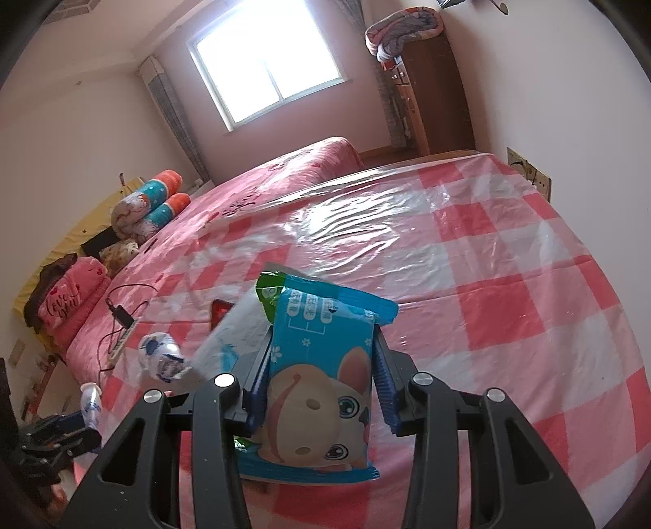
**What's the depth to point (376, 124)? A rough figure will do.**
215 centimetres

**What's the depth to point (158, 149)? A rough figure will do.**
224 centimetres

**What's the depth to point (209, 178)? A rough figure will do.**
266 centimetres

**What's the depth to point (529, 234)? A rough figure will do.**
17 centimetres

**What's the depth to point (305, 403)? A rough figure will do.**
8 centimetres

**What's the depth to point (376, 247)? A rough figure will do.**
24 centimetres

